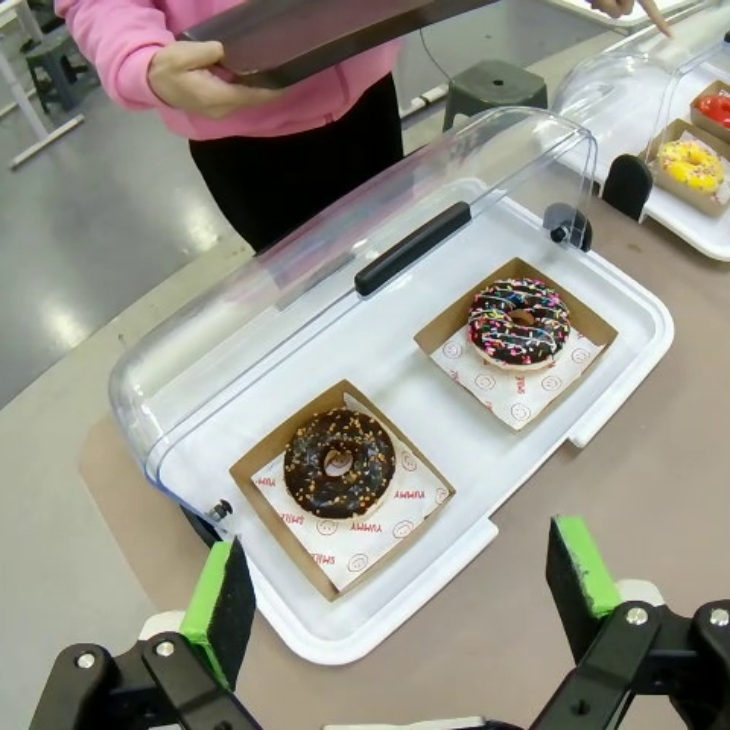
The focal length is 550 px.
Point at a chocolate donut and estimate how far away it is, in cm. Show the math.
Location: (347, 495)
Opposite edges: (314, 513), (364, 413)
Apparent size = √((364 - 314)² + (513 - 413)²) = 112 px
Actual size ≈ 9.0 cm
Distance from the camera = focal length · actual size / apparent size = 550 · 9.0 / 112 = 44.2 cm
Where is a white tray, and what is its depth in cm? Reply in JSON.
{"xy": [361, 342], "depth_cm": 52.7}
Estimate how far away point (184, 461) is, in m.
0.471
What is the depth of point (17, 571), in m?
1.314
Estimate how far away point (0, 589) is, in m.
1.287
